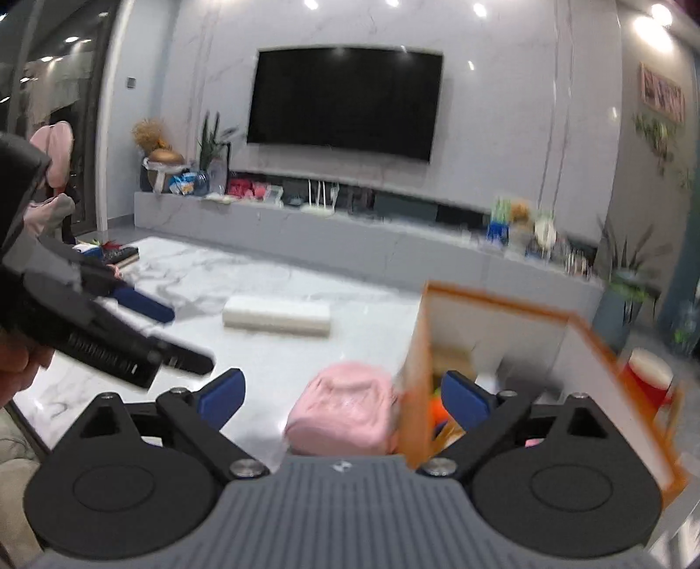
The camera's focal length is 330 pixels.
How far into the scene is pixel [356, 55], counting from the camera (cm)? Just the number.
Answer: 160.5
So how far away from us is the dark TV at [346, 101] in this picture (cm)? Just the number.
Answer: 173.3
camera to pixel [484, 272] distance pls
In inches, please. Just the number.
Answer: 67.3
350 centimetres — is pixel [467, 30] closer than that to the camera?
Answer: Yes
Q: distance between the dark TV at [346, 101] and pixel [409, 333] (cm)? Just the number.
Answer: 173.0
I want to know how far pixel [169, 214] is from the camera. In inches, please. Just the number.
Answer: 87.0
